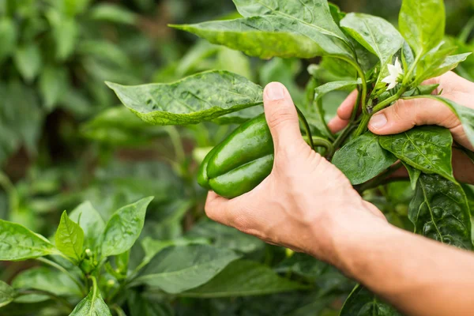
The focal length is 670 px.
Query: The green bell pepper at pixel column 245, row 158 is less than 400 millimeters from camera, true?
1. Yes
2. No
Result: 2
Query: Would you say the point at column 217, row 182 sits under 200 millimeters away from the camera?
1. Yes
2. No
Result: 2
Query: is the green leaf at pixel column 189, row 98 closer than 300 millimeters to the camera
1. No
2. Yes
Result: 1
Query: Let me know the depth of the point at column 374, row 252.
1. 398 millimeters
2. 254 millimeters
Result: 1
Query: From this vantage point, how far off is the point at column 290, row 156?
1. 701 millimeters
2. 1715 millimeters
3. 1097 millimeters
4. 448 millimeters
Result: 4
Query: How far away from the viewer does the point at column 127, row 233 sit?
1. 1083 millimeters
2. 521 millimeters
Result: 2
Query: Judging from the image, how far is the green leaf at pixel column 189, row 98 from the green bell pepper at pixel column 245, row 158?
1. 60 millimeters
2. 29 millimeters
Result: 1
